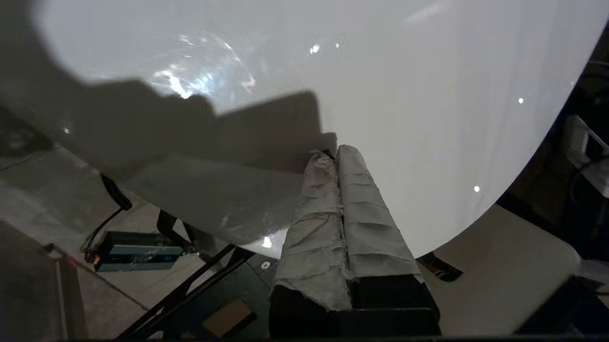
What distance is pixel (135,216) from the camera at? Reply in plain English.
From where the picture was taken, pixel (135,216) is about 78.2 cm away.
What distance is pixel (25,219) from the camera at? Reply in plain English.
From where the picture was taken, pixel (25,219) is about 65.3 cm away.
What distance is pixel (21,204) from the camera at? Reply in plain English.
From where the picture was taken, pixel (21,204) is about 63.4 cm away.
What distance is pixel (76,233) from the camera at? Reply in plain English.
From where the picture was taken, pixel (76,233) is about 73.0 cm away.
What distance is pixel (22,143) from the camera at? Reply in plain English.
From where the picture was taken, pixel (22,143) is about 57.6 cm away.
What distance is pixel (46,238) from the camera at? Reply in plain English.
From where the picture was taken, pixel (46,238) is about 69.7 cm away.
